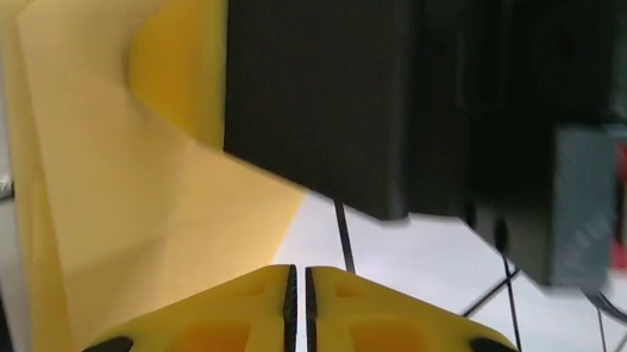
Along the gripper's pointing direction, the paper at column 139, row 219 lies ahead of the fingertips by 0.025 meters.
To line up with the paper at column 139, row 219, the gripper must shift left.
